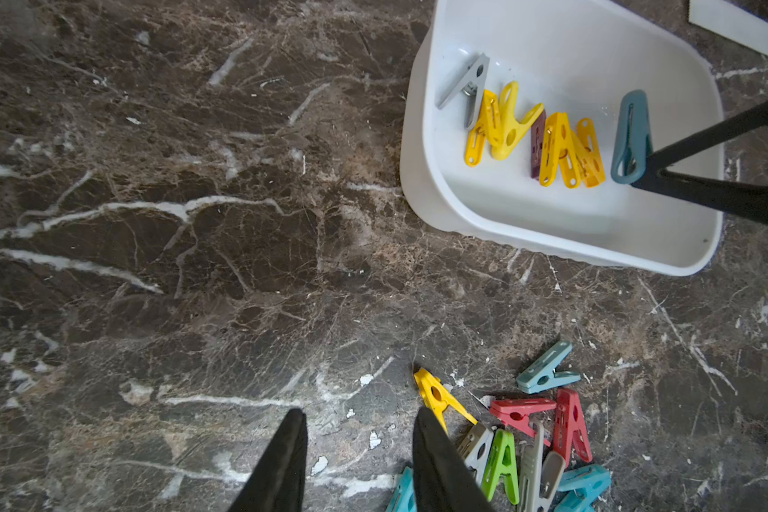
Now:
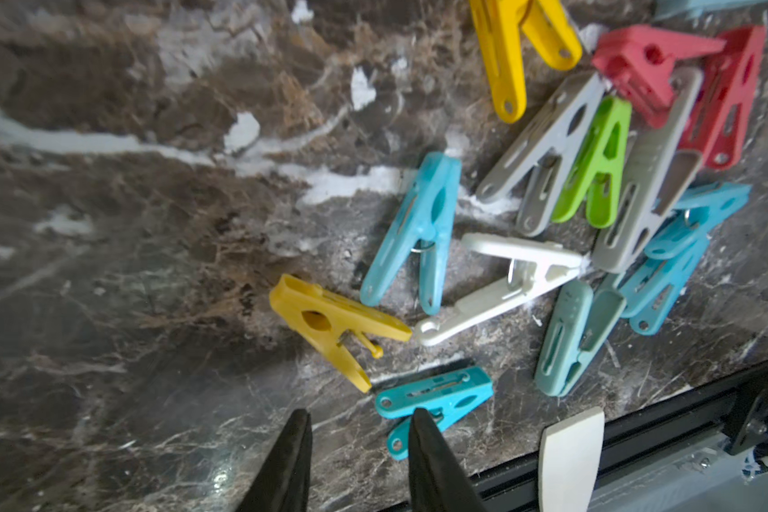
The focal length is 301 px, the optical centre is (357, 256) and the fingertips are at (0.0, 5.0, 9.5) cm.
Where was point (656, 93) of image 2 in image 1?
[523, 432]
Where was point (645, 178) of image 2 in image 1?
[530, 474]
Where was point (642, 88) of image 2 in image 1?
[515, 429]
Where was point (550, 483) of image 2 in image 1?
out of view
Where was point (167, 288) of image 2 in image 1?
out of view
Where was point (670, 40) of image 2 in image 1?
[524, 408]
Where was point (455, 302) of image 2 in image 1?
out of view
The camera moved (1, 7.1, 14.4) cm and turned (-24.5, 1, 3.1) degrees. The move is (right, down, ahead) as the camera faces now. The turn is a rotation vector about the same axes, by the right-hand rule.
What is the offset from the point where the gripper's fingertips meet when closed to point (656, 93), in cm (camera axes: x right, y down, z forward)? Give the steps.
Same point in image 1: (523, 432)
Lens distortion: small, but non-square pixels can throw off triangulation
Estimated depth ≈ 11.5 cm
Right of the camera ≈ 11.5 cm
Down from the camera ≈ -5.9 cm
From the fingertips = (right, down, depth) − fingertips = (11.5, -5.9, 11.5) − (0.0, 5.0, 9.5) = (11.5, -10.9, 2.0) cm
If I closed now, would that point be between the fingertips? no
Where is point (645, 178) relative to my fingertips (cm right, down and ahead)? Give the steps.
Same point in image 1: (530, 474)
Lens distortion: small
Without the rotation = (530, 474) rotated by (24.5, -1, -3.1) degrees = (501, 309)
Shift in x = 501 − 645 = -144 px
Pixels from centre = 501 − 357 = 144 px
Depth = (focal length × move right − pixels from centre × move ahead) ÷ shift = (301 × 1 − 144 × 14.4) ÷ (-144) = (301 − 2073.6) ÷ (-144) = -1772.6 ÷ (-144) = 12.3 cm
Right of the camera ≈ 11.8 cm
Down from the camera ≈ -3.0 cm
From the fingertips = (right, down, depth) − fingertips = (11.8, -3.0, 12.3) − (0.0, 5.0, 9.5) = (11.8, -8.0, 2.8) cm
If I closed now, would that point be between the fingertips? no
